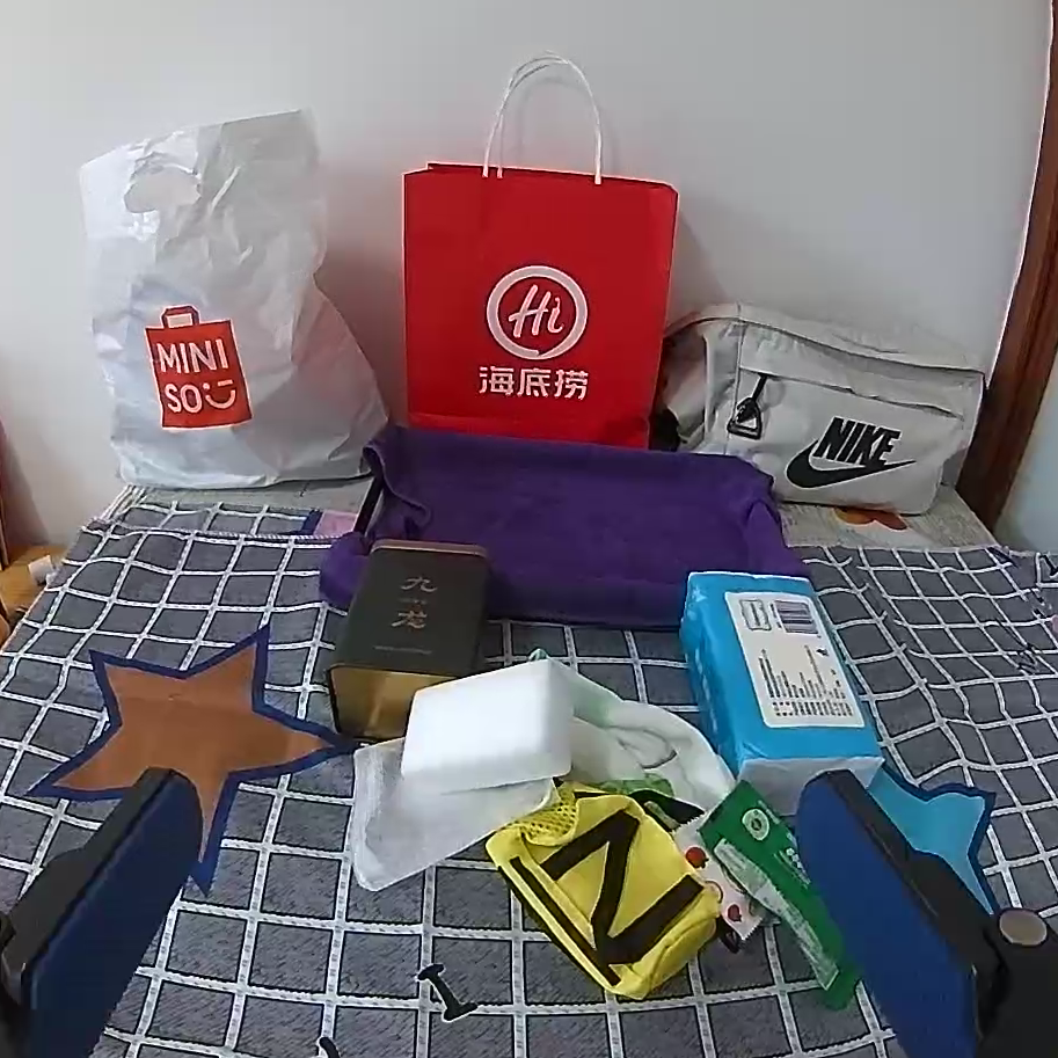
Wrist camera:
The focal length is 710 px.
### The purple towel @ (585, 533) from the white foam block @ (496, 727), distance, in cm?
Approx. 29.1 cm.

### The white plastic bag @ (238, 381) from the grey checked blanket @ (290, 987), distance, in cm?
Approx. 43.9 cm.

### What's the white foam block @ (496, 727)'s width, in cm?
Approx. 5.5 cm.

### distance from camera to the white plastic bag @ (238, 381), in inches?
Approx. 20.8 in.

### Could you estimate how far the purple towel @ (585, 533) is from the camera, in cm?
Approx. 58.7 cm.

